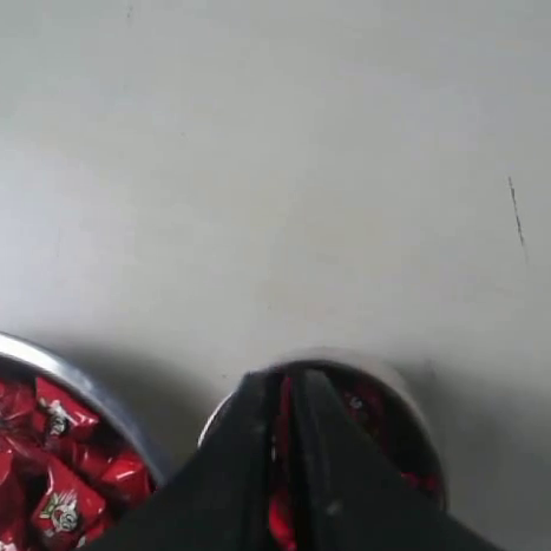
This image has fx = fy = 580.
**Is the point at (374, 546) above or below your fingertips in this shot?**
below

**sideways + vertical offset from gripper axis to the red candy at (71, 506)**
left 7.7 cm / down 8.8 cm

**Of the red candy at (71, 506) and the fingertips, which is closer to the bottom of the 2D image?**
the red candy at (71, 506)

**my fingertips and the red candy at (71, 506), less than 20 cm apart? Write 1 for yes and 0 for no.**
1

